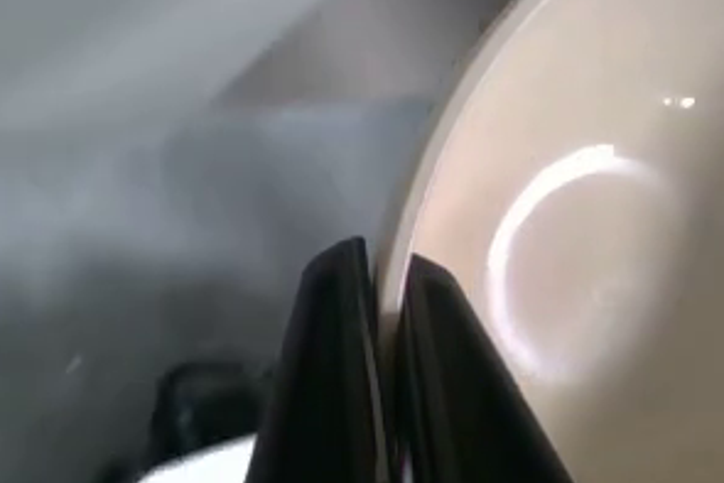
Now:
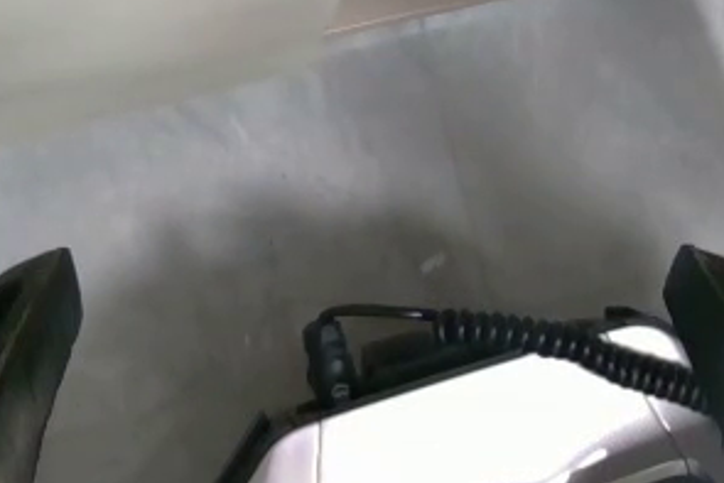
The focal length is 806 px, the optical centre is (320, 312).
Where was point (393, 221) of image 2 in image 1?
[218, 285]
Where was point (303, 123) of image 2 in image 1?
[141, 190]
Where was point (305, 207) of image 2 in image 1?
[138, 267]
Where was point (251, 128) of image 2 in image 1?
[92, 189]
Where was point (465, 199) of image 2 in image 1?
[282, 270]
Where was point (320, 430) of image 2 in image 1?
[178, 475]
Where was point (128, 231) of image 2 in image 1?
out of view
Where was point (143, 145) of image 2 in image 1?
out of view
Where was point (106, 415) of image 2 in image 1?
out of view
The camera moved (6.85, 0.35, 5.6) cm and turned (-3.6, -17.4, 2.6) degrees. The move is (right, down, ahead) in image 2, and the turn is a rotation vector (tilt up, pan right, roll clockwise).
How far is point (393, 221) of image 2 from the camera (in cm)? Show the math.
Same point in image 1: (218, 285)
Lens distortion: small
Without the rotation = (218, 285) rotated by (3.6, 17.4, -2.6) degrees = (463, 232)
Parallax in x = 463 - 393 = 70 px
Pixels from centre = 463 - 320 = 143 px
Depth = (focal length * move right - pixels from centre * move ahead) / parallax = (806 * 6.85 - 143 * 5.6) / 70 = (5521.1 - 800.8) / 70 = 4720.3 / 70 = 67.4 cm
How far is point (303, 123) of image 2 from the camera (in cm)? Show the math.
Same point in image 1: (141, 190)
Lens distortion: small
Without the rotation = (141, 190) rotated by (3.6, 17.4, -2.6) degrees = (382, 143)
Parallax in x = 382 - 303 = 79 px
Pixels from centre = 382 - 320 = 62 px
Depth = (focal length * move right - pixels from centre * move ahead) / parallax = (806 * 6.85 - 62 * 5.6) / 79 = (5521.1 - 347.2) / 79 = 5173.9 / 79 = 65.5 cm
